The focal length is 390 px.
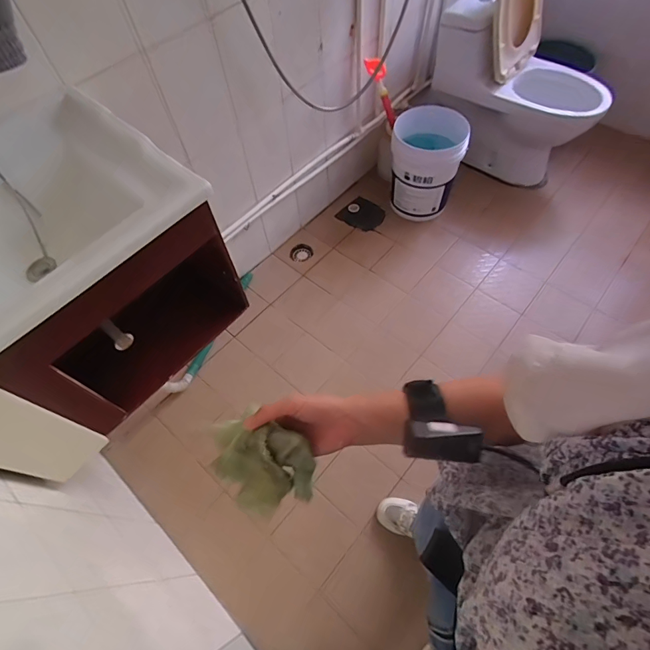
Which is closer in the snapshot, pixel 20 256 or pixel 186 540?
pixel 20 256

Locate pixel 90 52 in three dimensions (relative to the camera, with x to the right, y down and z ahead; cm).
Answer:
(-52.5, -61.0, 87.1)

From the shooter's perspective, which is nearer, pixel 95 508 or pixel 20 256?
pixel 20 256

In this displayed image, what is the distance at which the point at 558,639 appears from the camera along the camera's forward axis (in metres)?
0.19

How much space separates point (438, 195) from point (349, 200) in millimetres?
423

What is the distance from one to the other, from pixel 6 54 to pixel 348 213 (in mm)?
1428

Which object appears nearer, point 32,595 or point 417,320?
point 32,595

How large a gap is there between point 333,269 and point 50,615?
1.43 m

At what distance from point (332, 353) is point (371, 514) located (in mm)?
587

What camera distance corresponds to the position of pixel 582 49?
184.3 centimetres

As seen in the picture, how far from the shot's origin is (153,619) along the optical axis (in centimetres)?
75.1

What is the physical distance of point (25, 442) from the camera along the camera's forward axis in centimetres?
73.2

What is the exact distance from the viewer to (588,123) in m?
1.56

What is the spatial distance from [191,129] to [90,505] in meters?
1.05

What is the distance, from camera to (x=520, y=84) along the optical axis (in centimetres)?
167.9

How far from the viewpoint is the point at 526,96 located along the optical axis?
1645 millimetres

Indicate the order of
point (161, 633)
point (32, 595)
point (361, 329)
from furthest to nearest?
point (361, 329) > point (161, 633) > point (32, 595)

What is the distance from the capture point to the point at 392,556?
1.16 meters

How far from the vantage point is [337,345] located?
1548mm

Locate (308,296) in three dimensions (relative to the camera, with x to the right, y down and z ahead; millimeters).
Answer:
(-70, -124, 1665)

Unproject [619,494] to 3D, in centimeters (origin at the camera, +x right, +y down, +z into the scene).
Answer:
(13.2, 7.6, 17.3)

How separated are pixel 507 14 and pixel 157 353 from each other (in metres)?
1.66

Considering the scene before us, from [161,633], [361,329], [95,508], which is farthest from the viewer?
[361,329]
